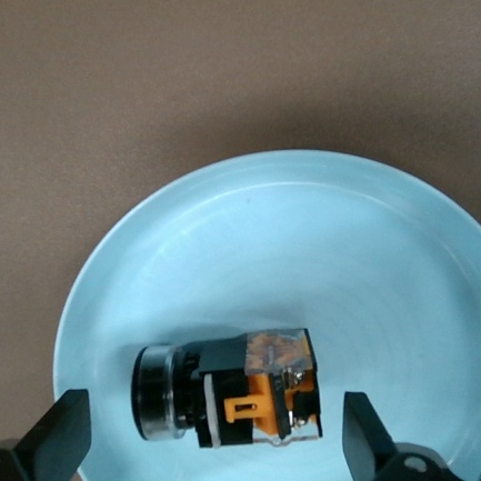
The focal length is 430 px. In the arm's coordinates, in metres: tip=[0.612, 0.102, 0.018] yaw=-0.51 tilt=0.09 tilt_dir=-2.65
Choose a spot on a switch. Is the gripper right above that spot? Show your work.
Switch: pixel (240, 387)
Going straight down, the gripper lands at: (216, 415)
Gap right in the picture ≈ 0.010 m
Gap up in the picture ≈ 0.018 m
Picture right, in the arm's axes = (cos(yaw), sin(yaw)) = (cos(-0.51), sin(-0.51)) = (0.873, -0.488)
Picture up, in the arm's axes = (-sin(yaw), cos(yaw)) = (0.488, 0.873)
Move = gap right · picture right + gap up · picture up = 0.010 · (0.873, -0.488) + 0.018 · (0.488, 0.873) = (0.018, 0.011) m
New position = tip + move = (0.612, 0.102) + (0.018, 0.011) = (0.630, 0.113) m
Distance to move = √(0.018² + 0.011²) = 0.021 m
Lined up (within 0.02 m)? 0.021 ≥ 0.02, so no
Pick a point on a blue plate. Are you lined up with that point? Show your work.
Blue plate: pixel (330, 237)
Going straight down, the gripper lands at: (216, 415)
Gap right in the picture ≈ 0.044 m
Gap up in the picture ≈ 0.066 m
Picture right, in the arm's axes = (cos(yaw), sin(yaw)) = (cos(-0.51), sin(-0.51)) = (0.873, -0.488)
Picture up, in the arm's axes = (-sin(yaw), cos(yaw)) = (0.488, 0.873)
Move = gap right · picture right + gap up · picture up = 0.044 · (0.873, -0.488) + 0.066 · (0.488, 0.873) = (0.071, 0.036) m
New position = tip + move = (0.612, 0.102) + (0.071, 0.036) = (0.683, 0.138) m
Distance to move = √(0.071² + 0.036²) = 0.080 m
Lined up (within 0.02 m)? 0.080 ≥ 0.02, so no
